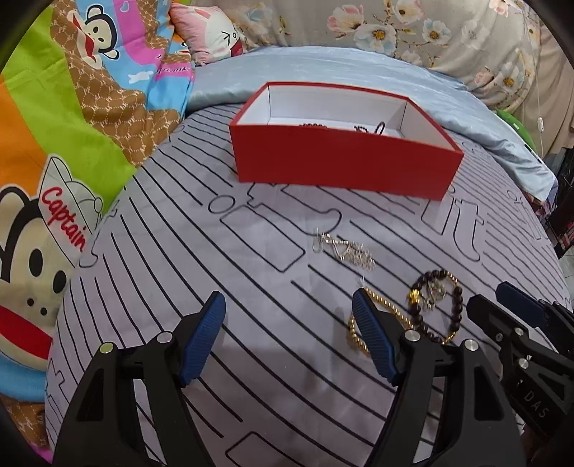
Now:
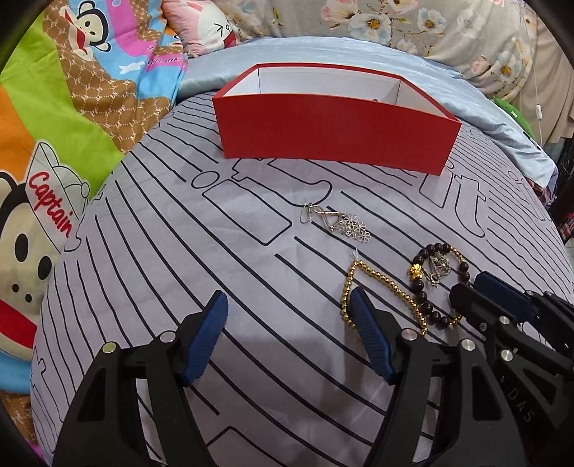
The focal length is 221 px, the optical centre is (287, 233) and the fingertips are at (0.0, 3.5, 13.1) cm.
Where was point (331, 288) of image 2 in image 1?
[340, 312]
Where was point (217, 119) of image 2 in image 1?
[232, 144]
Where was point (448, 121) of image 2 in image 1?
[453, 153]
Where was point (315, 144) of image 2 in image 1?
[325, 173]
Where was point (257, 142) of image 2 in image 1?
[271, 169]
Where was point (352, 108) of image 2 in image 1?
[361, 142]
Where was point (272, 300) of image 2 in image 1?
[288, 323]
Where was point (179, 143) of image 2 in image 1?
[192, 162]
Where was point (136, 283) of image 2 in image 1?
[158, 303]
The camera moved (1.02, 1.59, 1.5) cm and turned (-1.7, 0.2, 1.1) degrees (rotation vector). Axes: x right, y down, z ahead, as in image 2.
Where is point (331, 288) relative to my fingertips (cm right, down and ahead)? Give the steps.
In image 1: (340, 312)
Lens distortion: too large to triangulate
Depth by eye ≈ 12.5 cm
Right of the camera = (x - centre x) * depth / focal length = (331 - 287) * 12.5 / 221 = 2.5 cm
Down from the camera = (y - centre y) * depth / focal length = (288 - 233) * 12.5 / 221 = 3.1 cm
From the fingertips = (right, down, depth) - fingertips = (2.5, 3.1, 12.5) - (0.0, 3.5, 13.1) = (2.5, -0.4, -0.6) cm
Would closing now pinch that exact spot? maybe
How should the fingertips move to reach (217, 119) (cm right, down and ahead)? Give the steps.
In image 1: (232, 144)
Lens distortion: too large to triangulate
Depth by eye ≈ 17.0 cm
Right of the camera ≈ -6.1 cm
Down from the camera ≈ -10.0 cm
From the fingertips = (right, down, depth) - fingertips = (-6.1, -10.0, 17.0) - (0.0, 3.5, 13.1) = (-6.1, -13.5, 3.9) cm
Would closing now pinch that exact spot? no
